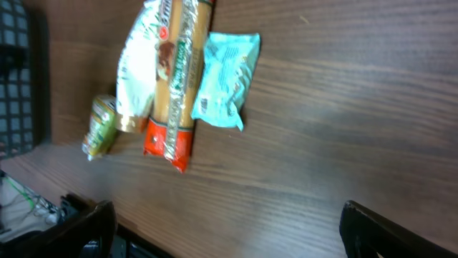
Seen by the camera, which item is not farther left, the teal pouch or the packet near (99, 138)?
the teal pouch

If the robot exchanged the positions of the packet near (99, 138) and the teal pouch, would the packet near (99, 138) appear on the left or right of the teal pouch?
right

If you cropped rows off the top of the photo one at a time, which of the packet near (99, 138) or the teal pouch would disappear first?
the teal pouch

